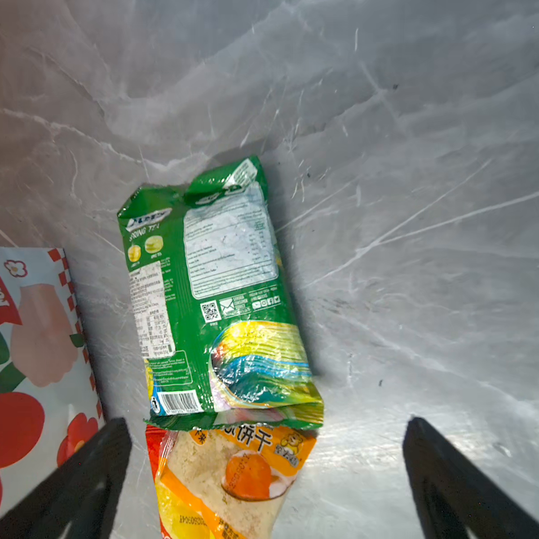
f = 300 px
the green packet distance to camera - 18.8 centimetres.
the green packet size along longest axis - 16.0 centimetres.
